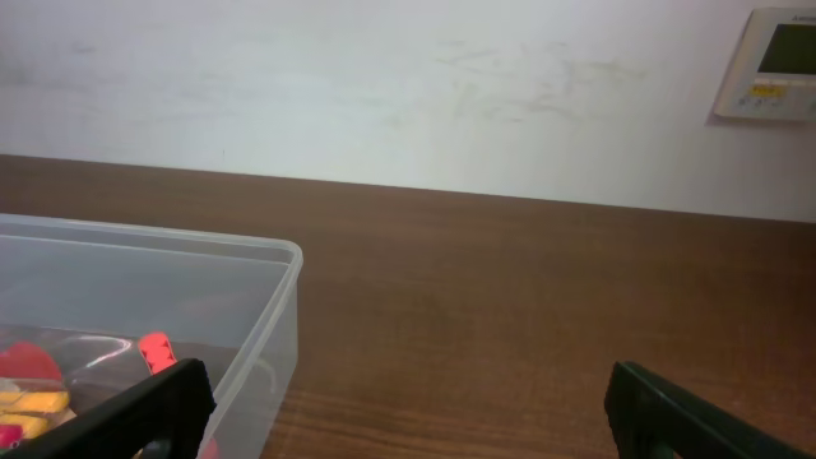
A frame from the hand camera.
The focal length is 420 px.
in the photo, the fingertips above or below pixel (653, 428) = above
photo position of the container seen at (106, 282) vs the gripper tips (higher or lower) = higher
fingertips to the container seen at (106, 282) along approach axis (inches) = 8
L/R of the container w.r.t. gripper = left
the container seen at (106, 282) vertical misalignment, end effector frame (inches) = down 4
